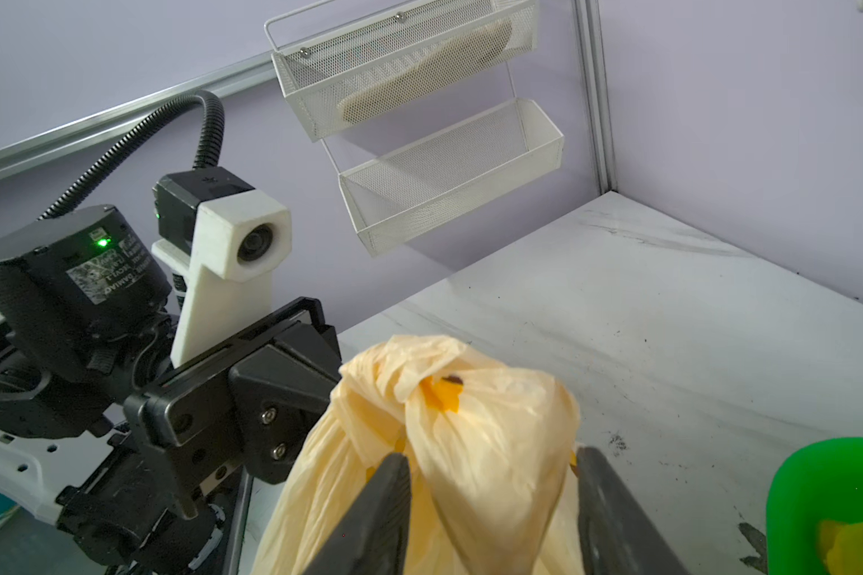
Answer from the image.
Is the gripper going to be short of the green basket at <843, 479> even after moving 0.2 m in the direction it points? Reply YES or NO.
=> NO.
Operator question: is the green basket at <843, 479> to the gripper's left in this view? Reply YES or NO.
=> NO.
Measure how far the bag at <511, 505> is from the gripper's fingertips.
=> 0.5 in, roughly.
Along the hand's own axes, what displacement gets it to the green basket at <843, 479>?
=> The gripper should go 8.6 in right, 5.2 in down and 3.3 in forward.
